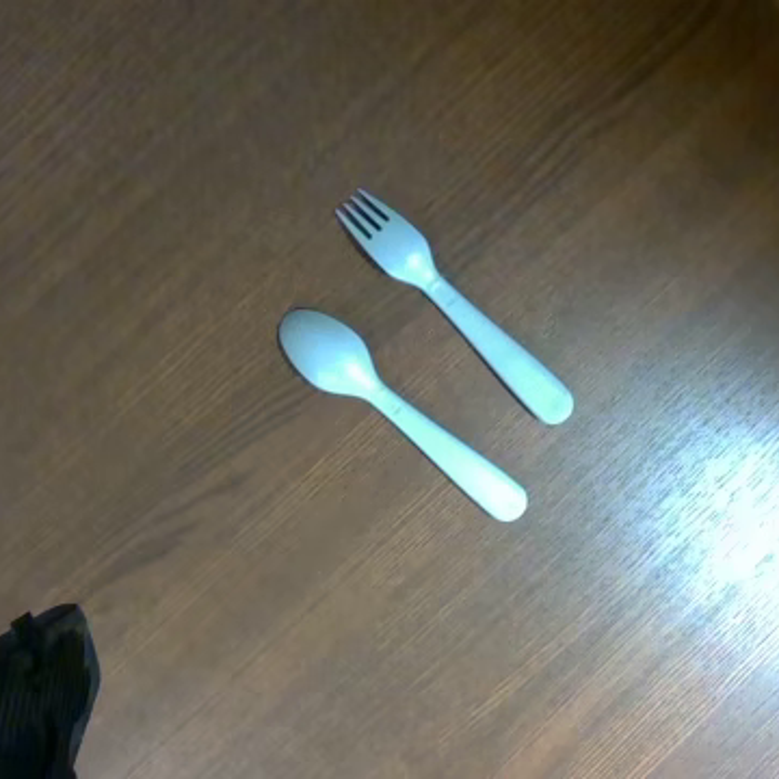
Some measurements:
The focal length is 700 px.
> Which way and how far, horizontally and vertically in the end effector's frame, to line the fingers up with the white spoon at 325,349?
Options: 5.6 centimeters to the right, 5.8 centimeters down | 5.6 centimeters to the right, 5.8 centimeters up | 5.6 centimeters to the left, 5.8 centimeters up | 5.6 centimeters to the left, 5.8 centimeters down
5.6 centimeters to the left, 5.8 centimeters down
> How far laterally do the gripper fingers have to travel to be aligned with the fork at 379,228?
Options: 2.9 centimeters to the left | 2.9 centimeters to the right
2.9 centimeters to the left
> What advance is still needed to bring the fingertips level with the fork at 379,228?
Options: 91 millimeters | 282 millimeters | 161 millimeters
282 millimeters
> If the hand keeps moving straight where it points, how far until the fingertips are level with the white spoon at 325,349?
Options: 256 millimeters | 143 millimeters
256 millimeters
